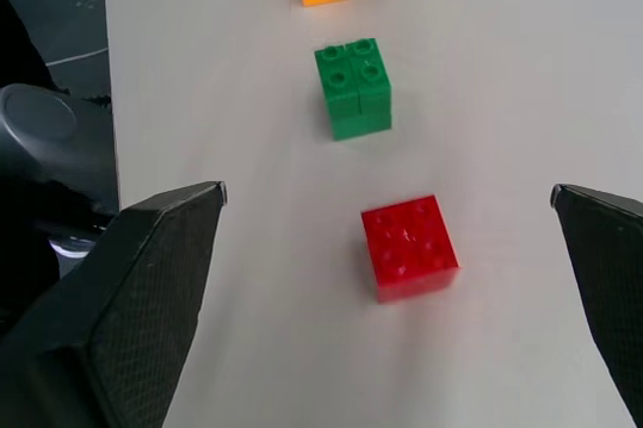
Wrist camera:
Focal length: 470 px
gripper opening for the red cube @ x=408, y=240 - 3.0 cm
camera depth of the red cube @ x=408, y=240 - 17.8 cm
